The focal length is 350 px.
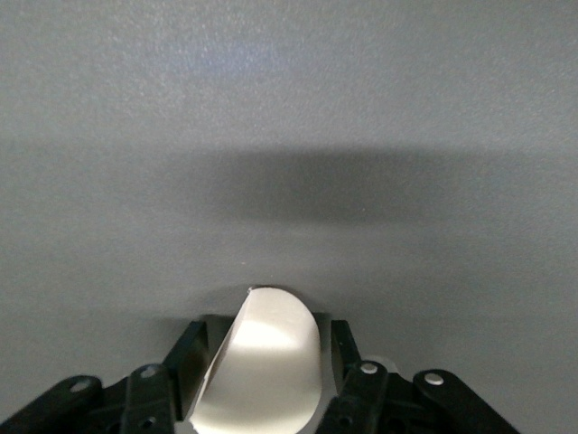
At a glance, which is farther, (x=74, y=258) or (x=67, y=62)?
(x=74, y=258)

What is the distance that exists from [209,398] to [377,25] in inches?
5.98

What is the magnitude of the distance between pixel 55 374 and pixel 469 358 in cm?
20.1

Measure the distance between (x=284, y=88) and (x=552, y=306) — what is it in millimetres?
157

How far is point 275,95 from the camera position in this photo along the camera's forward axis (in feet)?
0.444

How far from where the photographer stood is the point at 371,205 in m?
0.148

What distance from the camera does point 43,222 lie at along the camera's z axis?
148 millimetres

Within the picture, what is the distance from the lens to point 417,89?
0.136 meters

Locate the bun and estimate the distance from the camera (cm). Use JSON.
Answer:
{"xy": [266, 363], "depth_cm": 13.0}

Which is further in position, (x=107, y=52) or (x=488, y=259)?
(x=488, y=259)

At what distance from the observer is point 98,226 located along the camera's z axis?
0.149 m

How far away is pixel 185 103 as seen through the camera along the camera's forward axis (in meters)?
0.136

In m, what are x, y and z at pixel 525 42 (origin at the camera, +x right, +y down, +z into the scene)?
(0.088, -0.067, 0.132)

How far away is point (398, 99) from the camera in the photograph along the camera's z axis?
0.136 metres

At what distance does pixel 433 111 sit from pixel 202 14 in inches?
3.73

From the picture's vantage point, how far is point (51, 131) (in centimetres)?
13.8

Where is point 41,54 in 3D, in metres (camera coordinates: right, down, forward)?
(-0.094, -0.062, 0.130)

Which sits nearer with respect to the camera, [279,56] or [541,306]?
[279,56]
